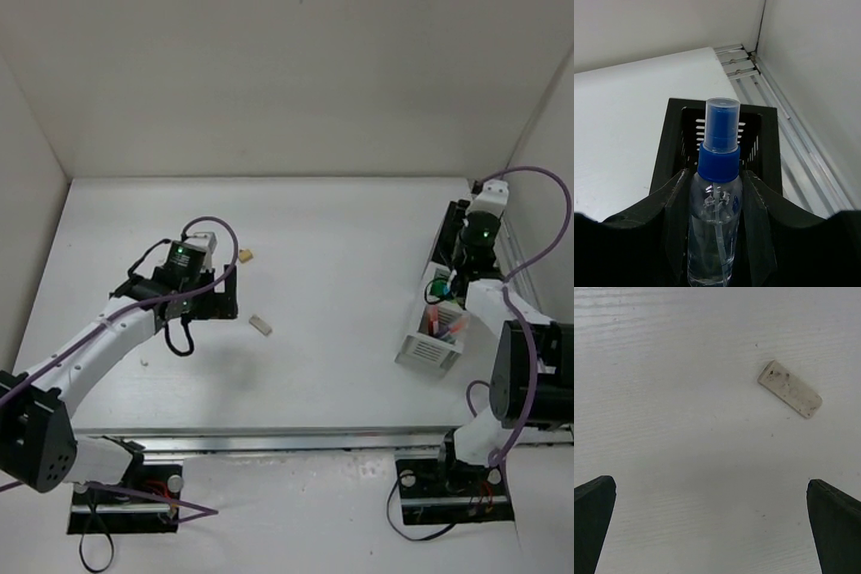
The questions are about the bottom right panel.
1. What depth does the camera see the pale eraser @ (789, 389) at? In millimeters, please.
255 millimeters
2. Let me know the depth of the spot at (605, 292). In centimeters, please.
23.0 centimeters
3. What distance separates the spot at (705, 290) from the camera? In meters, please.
0.241 meters
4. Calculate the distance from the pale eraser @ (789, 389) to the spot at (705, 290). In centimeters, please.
9.8 centimeters
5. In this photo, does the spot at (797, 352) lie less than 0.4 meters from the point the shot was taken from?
Yes
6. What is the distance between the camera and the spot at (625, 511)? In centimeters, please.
26.0 centimeters
